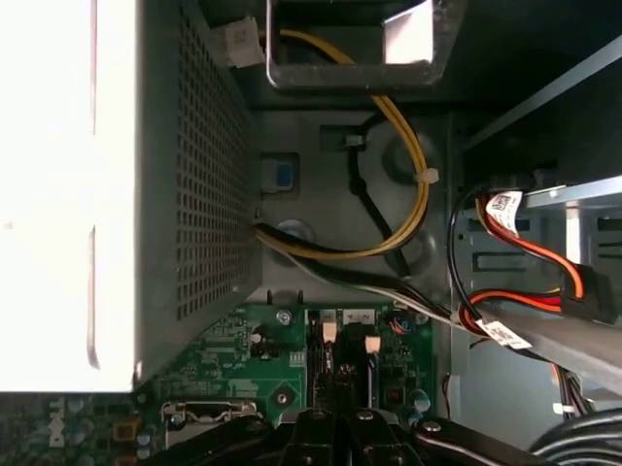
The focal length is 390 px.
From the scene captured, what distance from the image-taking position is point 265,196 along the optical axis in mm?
217

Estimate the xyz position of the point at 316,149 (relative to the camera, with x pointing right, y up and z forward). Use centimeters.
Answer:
(0.4, 5.0, 21.7)

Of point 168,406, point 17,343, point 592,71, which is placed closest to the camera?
point 17,343

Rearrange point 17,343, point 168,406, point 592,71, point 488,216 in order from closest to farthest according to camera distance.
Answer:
point 17,343 < point 592,71 < point 488,216 < point 168,406

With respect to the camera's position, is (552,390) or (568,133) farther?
(552,390)

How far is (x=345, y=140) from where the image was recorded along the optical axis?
0.707 feet

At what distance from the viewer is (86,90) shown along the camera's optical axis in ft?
0.209

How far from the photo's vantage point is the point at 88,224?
0.063 meters

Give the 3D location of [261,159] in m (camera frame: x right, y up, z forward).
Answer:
(-0.027, 0.044, 0.214)

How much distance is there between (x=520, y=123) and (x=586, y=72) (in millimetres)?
37

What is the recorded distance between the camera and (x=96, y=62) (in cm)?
6.4

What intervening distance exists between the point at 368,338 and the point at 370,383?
0.022 metres

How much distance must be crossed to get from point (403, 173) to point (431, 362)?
10.5 cm

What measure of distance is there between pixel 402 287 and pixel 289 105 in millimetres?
116

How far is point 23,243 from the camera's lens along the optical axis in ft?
0.209

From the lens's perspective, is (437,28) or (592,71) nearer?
(437,28)

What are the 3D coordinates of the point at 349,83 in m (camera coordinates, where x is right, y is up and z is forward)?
(0.007, 0.027, 0.066)

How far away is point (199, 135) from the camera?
3.91 inches

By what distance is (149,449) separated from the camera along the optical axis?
201mm

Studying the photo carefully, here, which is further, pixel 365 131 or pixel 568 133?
pixel 365 131

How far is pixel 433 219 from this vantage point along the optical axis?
0.216 m

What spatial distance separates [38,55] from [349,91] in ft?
0.173

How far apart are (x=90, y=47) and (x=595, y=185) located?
0.130 metres
